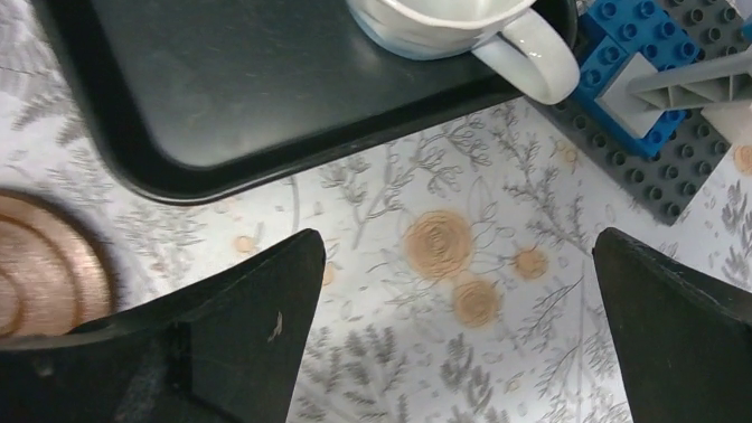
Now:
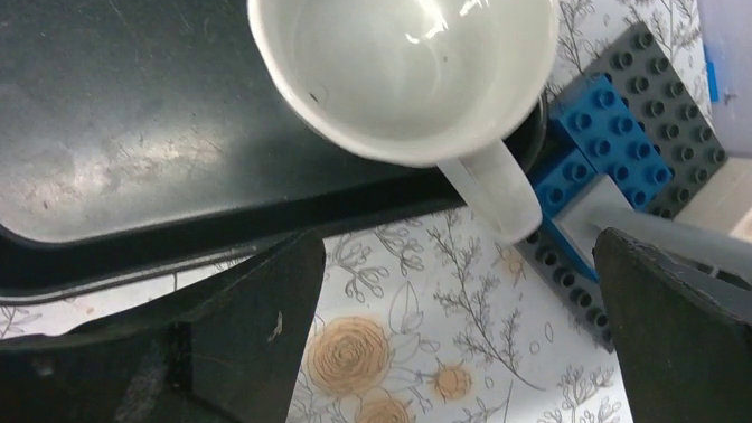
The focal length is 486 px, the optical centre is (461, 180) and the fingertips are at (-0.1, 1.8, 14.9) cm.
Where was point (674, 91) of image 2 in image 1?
out of view
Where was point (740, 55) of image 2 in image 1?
out of view
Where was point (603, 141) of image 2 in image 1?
[629, 24]
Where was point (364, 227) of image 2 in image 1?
[432, 128]
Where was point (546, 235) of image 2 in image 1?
[592, 119]
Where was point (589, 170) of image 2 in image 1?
[620, 52]
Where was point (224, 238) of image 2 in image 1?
[328, 145]
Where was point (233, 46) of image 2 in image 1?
out of view
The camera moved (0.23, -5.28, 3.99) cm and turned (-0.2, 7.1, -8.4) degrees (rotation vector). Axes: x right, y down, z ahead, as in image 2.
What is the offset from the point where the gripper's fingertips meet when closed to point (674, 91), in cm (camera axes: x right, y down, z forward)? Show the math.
Same point in image 1: out of view, so can't triangulate
Estimated depth ≈ 25.3 cm
Right of the camera = (x − centre x) × depth / focal length = (674 − 461) × 25.3 / 486 = 11.1 cm
Down from the camera = (y − centre y) × depth / focal length = (91 − 180) × 25.3 / 486 = -4.6 cm
From the fingertips = (right, down, depth) − fingertips = (11.1, -4.6, 25.3) − (-0.1, 1.8, 14.9) = (11.2, -6.4, 10.4) cm
Between the fingers? no
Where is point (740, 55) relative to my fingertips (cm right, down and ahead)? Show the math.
Same point in image 1: out of view, so can't triangulate
Estimated depth ≈ 26.2 cm
Right of the camera ≈ 15.2 cm
Down from the camera ≈ -6.8 cm
From the fingertips = (right, down, depth) − fingertips = (15.2, -6.8, 26.2) − (-0.1, 1.8, 14.9) = (15.3, -8.6, 11.3) cm
Between the fingers? no
